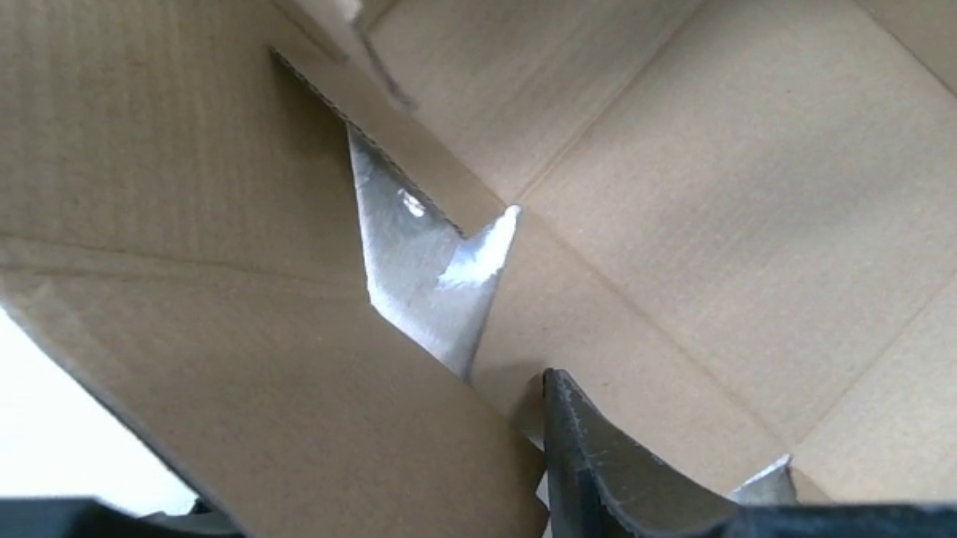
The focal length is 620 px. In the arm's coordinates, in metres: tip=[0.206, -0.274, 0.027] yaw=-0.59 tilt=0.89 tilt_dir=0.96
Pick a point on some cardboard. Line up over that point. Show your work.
Cardboard: pixel (182, 260)
Spot straight below the gripper: (486, 376)
Offset right in the picture ~ -0.039 m
Offset up in the picture ~ 0.023 m
Picture right, in the arm's axes = (cos(yaw), sin(yaw)) = (cos(-0.59), sin(-0.59)) = (0.831, -0.556)
Picture up, in the arm's axes = (-sin(yaw), cos(yaw)) = (0.556, 0.831)
Move = offset right * picture right + offset up * picture up = -0.039 * (0.831, -0.556) + 0.023 * (0.556, 0.831) = (-0.020, 0.041) m
Goal = tip + move = (0.206, -0.274) + (-0.020, 0.041) = (0.186, -0.233) m
Length of the move = sqrt((-0.020)**2 + 0.041**2) = 0.046 m
Lined up already (within 0.02 m)? 0.046 >= 0.02, so no
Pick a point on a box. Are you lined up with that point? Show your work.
Box: pixel (744, 120)
Spot straight below the gripper: (486, 376)
Offset right in the picture ~ 0.070 m
Offset up in the picture ~ 0.070 m
Picture right, in the arm's axes = (cos(yaw), sin(yaw)) = (cos(-0.59), sin(-0.59)) = (0.831, -0.556)
Picture up, in the arm's axes = (-sin(yaw), cos(yaw)) = (0.556, 0.831)
Move = offset right * picture right + offset up * picture up = 0.070 * (0.831, -0.556) + 0.070 * (0.556, 0.831) = (0.097, 0.019) m
Goal = tip + move = (0.206, -0.274) + (0.097, 0.019) = (0.303, -0.255) m
Length of the move = sqrt(0.097**2 + 0.019**2) = 0.099 m
Lined up (within 0.02 m)? 0.099 >= 0.02, so no
